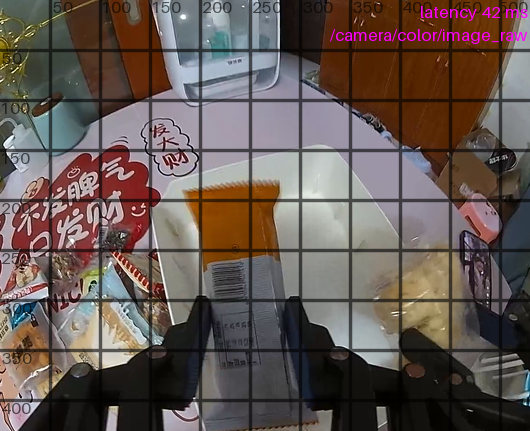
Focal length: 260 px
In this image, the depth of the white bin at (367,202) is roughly 29.3 cm.
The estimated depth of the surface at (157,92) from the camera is 62.9 cm.
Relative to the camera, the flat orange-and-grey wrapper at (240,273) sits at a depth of 11.5 cm.
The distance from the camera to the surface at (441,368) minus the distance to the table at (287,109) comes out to -46.5 cm.
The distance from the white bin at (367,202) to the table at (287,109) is 34.8 cm.
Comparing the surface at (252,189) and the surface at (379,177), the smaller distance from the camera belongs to the surface at (252,189).
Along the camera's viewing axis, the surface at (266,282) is 11.4 cm out.
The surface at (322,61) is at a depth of 197.1 cm.
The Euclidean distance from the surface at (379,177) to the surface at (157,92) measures 60.9 cm.
